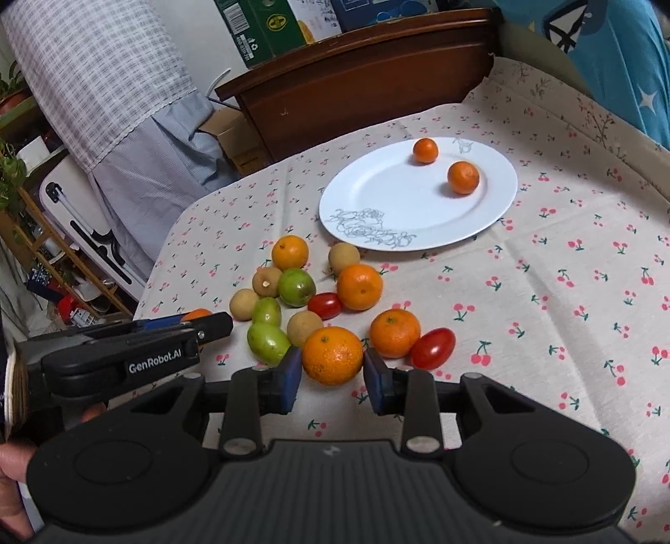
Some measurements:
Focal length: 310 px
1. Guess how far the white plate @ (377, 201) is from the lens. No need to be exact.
31 cm.
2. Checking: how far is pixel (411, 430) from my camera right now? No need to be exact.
6 cm.
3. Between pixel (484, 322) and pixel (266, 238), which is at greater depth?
Pixel (266, 238).
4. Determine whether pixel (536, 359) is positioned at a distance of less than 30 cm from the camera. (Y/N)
Y.
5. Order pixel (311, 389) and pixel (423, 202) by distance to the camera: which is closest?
Pixel (311, 389).
